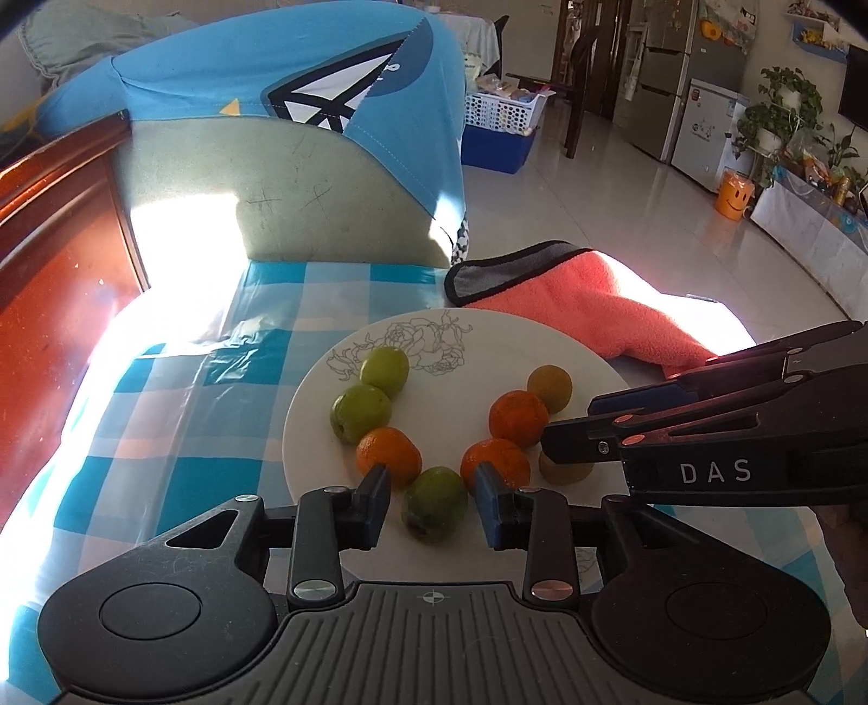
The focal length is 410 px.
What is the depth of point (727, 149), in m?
1.72
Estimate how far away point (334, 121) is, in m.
0.26
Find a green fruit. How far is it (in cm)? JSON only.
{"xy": [363, 407], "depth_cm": 19.9}
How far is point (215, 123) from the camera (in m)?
0.24
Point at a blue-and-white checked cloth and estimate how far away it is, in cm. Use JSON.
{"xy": [173, 429], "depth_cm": 21.2}
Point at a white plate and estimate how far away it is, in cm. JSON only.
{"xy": [468, 356], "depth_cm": 26.6}
